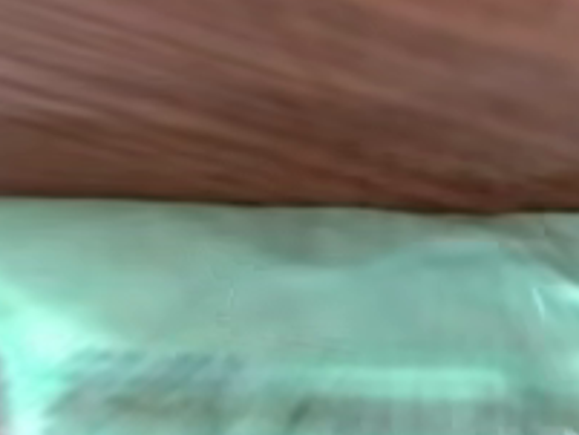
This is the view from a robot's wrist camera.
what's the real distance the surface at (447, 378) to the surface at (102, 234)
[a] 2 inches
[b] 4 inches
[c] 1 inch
[a] 2 inches
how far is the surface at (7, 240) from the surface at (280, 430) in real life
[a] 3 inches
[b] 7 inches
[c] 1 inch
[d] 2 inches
[d] 2 inches
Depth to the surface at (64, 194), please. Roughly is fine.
5 inches
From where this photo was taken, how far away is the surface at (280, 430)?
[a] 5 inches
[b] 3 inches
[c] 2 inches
[a] 5 inches
